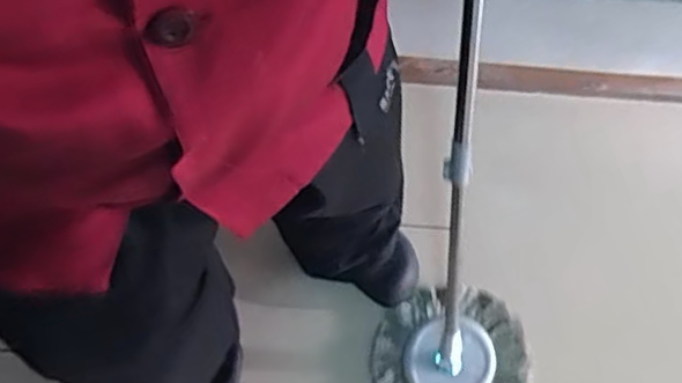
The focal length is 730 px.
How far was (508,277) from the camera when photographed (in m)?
1.47

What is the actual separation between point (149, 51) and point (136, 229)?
28.0cm

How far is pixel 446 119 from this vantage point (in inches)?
54.05

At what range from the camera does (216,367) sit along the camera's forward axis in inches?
46.33

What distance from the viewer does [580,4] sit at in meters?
1.17

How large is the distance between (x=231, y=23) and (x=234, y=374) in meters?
0.98

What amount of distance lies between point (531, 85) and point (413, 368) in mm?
600

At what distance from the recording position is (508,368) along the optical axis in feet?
4.07

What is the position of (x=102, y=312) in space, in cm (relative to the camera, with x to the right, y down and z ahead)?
(-17.7, 9.2, 59.8)

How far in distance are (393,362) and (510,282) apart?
1.102 feet

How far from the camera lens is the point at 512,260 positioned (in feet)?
4.87

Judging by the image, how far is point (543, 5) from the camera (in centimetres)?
118.4

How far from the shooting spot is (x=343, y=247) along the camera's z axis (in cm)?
126.7

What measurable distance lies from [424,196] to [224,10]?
105.3 cm

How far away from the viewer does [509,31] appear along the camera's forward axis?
47.76 inches

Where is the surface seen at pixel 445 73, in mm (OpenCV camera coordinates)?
(211, -233, 1423)

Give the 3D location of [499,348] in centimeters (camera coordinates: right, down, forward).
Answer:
(28.2, 27.4, 125.7)
